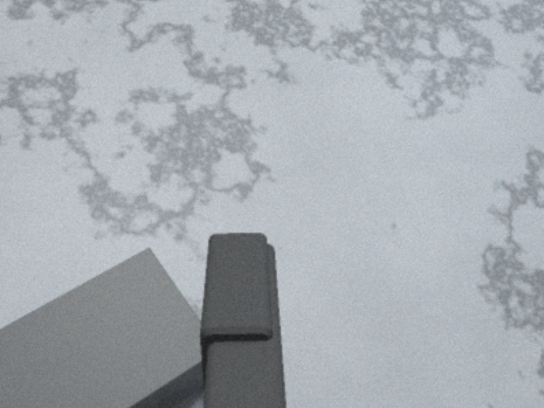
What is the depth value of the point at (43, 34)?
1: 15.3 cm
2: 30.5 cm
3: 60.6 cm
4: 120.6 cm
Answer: 2
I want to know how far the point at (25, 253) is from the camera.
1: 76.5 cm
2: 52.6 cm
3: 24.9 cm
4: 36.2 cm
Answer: 3
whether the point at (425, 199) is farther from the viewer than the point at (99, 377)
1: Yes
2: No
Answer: 1
